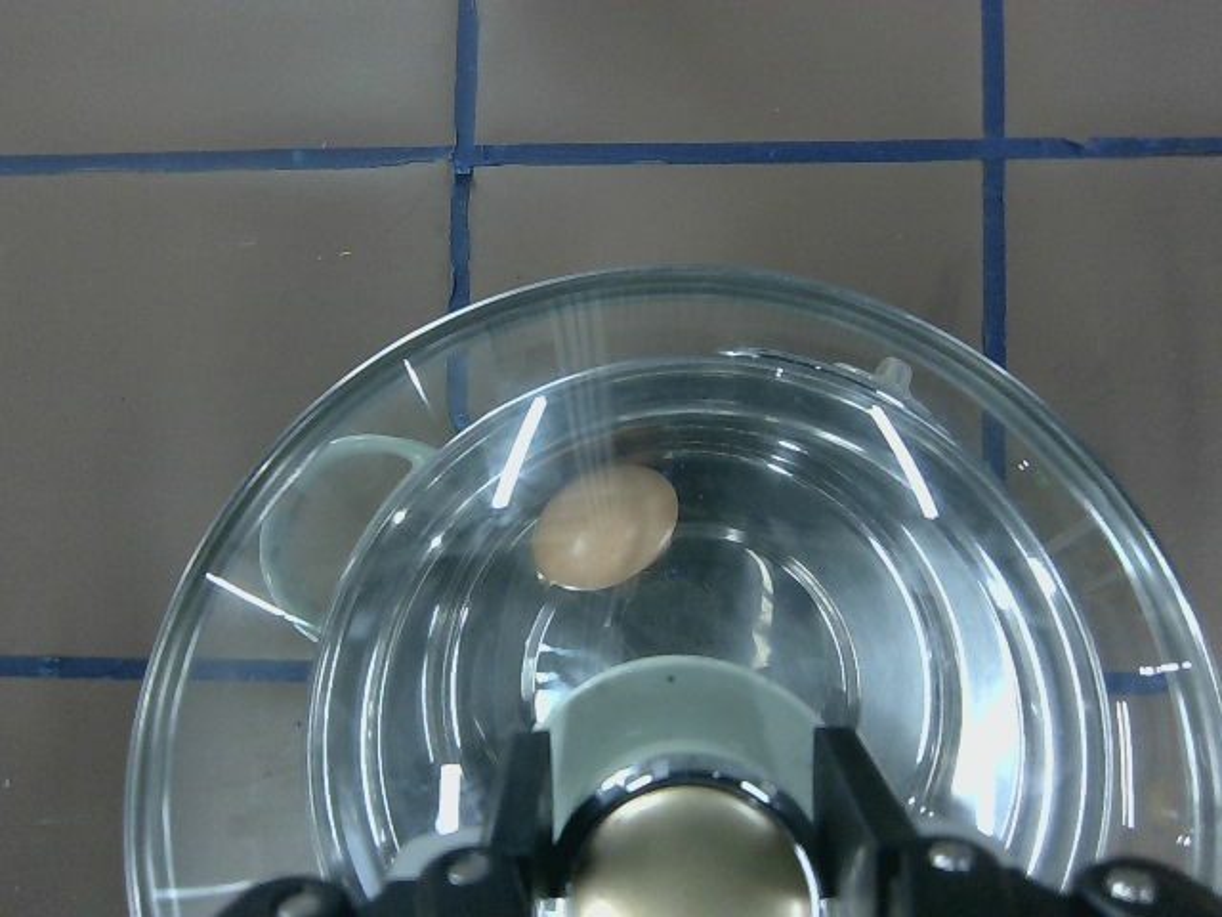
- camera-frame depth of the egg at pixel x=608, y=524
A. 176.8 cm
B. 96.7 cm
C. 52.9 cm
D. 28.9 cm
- D.
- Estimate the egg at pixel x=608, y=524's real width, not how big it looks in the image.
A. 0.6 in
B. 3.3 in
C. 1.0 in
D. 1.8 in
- D.
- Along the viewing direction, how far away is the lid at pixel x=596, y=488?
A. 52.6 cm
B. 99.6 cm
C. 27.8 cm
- C.
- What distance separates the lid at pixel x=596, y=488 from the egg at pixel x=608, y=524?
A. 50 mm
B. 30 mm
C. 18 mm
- C.
